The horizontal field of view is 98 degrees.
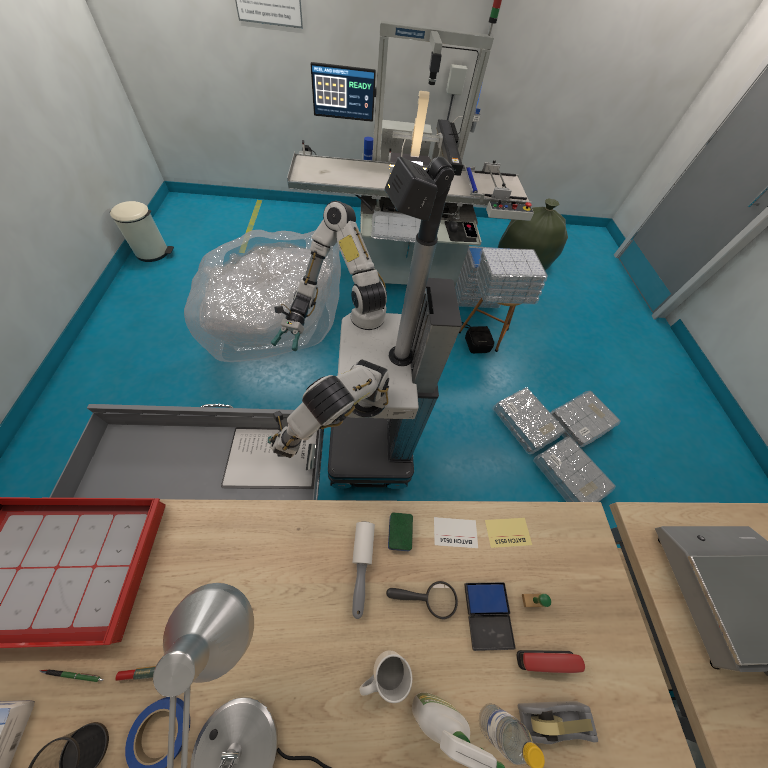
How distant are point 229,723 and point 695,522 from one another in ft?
4.569

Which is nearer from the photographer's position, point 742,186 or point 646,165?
point 742,186

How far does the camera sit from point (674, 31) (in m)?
2.419

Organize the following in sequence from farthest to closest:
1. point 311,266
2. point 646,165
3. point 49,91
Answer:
point 646,165 > point 49,91 > point 311,266

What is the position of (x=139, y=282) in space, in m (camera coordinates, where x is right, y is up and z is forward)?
(-1.900, 0.789, 2.597)

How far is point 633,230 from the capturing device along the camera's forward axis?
3.171 metres

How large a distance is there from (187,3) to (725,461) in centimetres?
474.0

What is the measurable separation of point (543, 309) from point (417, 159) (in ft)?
5.132

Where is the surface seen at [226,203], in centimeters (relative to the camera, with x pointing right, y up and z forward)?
(-154.3, 176.8, 327.3)

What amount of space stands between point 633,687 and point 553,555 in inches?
12.35

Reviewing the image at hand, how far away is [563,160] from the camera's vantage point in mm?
3122

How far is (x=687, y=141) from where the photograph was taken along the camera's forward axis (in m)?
2.800

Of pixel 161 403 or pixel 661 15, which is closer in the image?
pixel 161 403

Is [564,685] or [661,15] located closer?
[564,685]

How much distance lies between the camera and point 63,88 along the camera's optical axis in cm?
211.0

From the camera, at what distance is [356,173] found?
7.240ft

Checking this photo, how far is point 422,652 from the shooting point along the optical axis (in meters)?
0.821

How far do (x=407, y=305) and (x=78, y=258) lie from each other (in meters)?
2.592

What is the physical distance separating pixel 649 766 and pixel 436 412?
162.5cm

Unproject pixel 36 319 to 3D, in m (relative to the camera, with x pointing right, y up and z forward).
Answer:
(-2.067, 0.384, 1.988)

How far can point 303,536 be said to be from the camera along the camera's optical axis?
936mm

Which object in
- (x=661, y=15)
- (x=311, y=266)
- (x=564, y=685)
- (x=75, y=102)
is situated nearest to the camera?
(x=564, y=685)

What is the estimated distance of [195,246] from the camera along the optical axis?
2.886 meters
